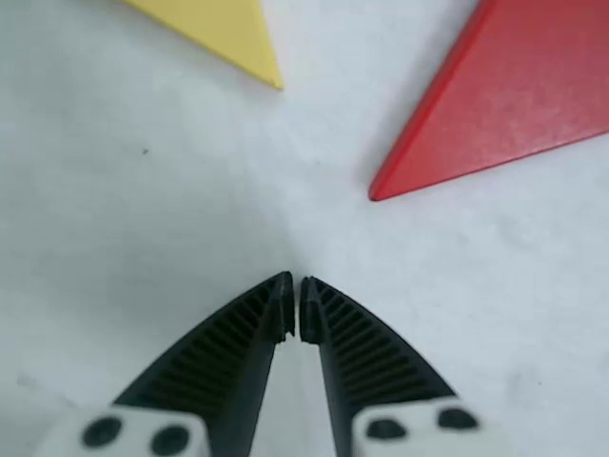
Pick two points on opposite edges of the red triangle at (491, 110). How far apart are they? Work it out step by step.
Actual size ≈ 3.3 cm
Endpoints: (466, 23), (507, 161)
Size in pixels = sqrt((507 - 466)^2 + (161 - 23)^2) = 144 px
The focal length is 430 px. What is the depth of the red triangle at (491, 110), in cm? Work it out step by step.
Distance = focal length * actual size / size in pixels = 430 * 3.3 / 144 = 9.9 cm
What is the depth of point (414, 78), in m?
0.10
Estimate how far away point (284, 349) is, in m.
0.13
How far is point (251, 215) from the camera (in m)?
0.12
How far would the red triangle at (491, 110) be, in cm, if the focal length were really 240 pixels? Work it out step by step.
Distance = focal length * actual size / size in pixels = 240 * 3.3 / 144 = 5.5 cm
